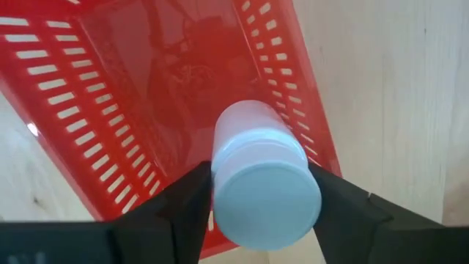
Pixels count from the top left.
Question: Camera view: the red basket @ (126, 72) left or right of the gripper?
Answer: left

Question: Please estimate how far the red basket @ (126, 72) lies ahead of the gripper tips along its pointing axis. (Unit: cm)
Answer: 4.5

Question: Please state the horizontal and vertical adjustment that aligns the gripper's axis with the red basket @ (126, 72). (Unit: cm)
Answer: 7.3 left, 4.0 up

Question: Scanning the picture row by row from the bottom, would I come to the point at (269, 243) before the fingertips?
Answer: yes

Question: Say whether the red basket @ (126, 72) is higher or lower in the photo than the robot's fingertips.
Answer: higher

